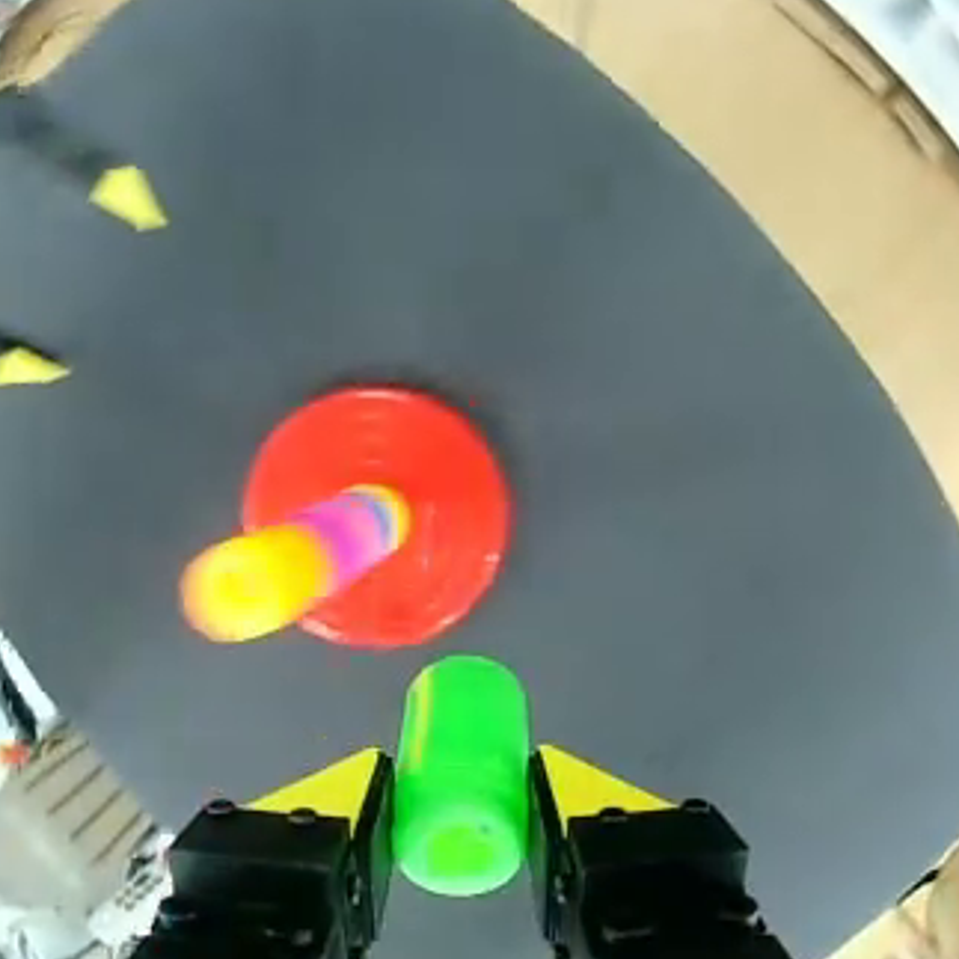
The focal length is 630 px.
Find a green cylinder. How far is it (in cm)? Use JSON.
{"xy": [461, 803], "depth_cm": 9.8}
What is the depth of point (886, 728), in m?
0.43
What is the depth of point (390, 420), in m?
0.39
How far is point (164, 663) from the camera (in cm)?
43.1
